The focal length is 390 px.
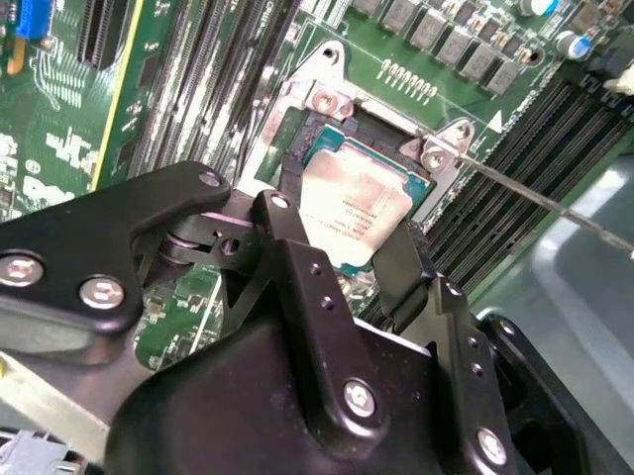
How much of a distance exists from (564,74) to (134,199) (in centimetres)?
14.3

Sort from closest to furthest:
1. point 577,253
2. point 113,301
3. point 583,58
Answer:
point 113,301, point 583,58, point 577,253

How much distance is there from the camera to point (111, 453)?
52mm

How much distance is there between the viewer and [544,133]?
0.477ft

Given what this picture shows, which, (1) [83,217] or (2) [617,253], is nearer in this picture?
(1) [83,217]

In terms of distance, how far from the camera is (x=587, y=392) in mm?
133

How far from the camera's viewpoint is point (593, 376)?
0.133 meters

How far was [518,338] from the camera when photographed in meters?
0.108

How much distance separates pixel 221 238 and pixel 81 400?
53 millimetres

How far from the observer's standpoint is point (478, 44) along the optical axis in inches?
4.99

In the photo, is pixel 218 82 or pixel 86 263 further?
pixel 218 82

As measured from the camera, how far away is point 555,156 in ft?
0.492

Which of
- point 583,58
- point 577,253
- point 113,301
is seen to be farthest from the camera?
point 577,253

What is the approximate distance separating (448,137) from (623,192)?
0.072 meters

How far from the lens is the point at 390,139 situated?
5.73 inches

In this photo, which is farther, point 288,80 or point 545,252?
point 545,252

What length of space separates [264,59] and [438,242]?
103 millimetres

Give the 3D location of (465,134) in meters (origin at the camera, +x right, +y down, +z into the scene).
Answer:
(0.056, -0.038, 0.146)

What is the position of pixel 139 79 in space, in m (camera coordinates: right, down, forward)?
(-0.051, -0.045, 0.113)

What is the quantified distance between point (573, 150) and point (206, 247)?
13.9 centimetres

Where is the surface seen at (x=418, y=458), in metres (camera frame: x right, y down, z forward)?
(0.017, 0.038, 0.066)

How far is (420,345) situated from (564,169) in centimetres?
10.3

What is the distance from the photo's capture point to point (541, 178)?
6.12 inches
